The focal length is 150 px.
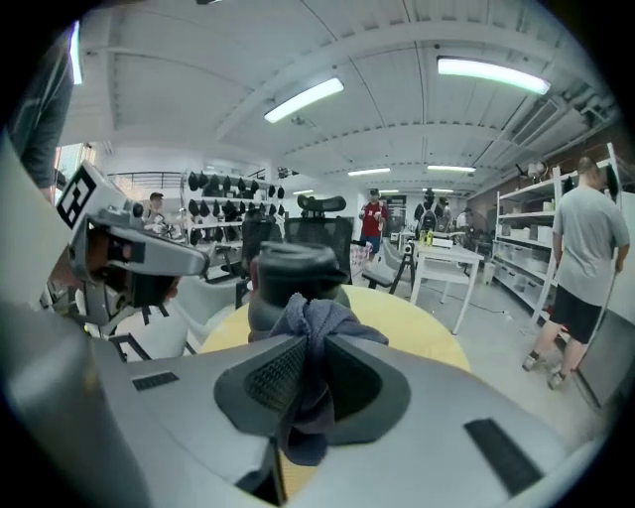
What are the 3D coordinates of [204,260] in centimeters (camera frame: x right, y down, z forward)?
(-11.9, 0.2, 13.9)

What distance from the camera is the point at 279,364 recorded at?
0.077 m

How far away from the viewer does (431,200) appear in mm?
2317

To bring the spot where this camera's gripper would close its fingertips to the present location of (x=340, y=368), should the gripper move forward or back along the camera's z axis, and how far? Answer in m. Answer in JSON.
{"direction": "back", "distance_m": 0.022}

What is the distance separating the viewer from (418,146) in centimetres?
273.0

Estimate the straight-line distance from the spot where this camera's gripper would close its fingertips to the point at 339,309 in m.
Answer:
0.028

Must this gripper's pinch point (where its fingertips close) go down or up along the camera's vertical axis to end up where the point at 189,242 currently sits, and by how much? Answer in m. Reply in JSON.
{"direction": "up", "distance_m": 0.299}

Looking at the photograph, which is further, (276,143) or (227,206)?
(276,143)

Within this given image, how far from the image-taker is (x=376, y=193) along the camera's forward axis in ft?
8.839

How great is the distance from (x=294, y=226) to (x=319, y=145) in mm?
3354

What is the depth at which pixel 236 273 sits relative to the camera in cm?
173.5

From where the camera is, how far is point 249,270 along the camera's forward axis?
5.608 ft

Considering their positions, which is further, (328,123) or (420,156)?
(420,156)

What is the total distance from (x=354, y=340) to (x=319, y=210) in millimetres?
1050

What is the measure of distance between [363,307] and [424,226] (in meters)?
2.725

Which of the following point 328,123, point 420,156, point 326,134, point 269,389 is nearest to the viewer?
point 269,389

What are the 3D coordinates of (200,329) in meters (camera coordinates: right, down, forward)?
(-0.401, 0.247, 0.416)

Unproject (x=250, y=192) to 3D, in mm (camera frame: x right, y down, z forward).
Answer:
(-1329, -1307, 2729)

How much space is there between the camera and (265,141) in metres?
2.903

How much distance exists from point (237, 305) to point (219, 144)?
11.403 feet

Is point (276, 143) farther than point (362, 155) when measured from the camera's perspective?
No

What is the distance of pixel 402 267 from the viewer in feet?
4.655

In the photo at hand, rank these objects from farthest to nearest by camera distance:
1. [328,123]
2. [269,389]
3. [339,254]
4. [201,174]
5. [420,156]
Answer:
[420,156], [328,123], [201,174], [339,254], [269,389]

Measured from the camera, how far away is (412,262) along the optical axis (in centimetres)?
138.3

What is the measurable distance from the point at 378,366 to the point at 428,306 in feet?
7.388

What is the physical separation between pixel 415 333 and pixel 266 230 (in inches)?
73.76

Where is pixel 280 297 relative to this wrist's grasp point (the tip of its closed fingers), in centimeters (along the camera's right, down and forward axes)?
(-3.1, -1.3, 4.5)
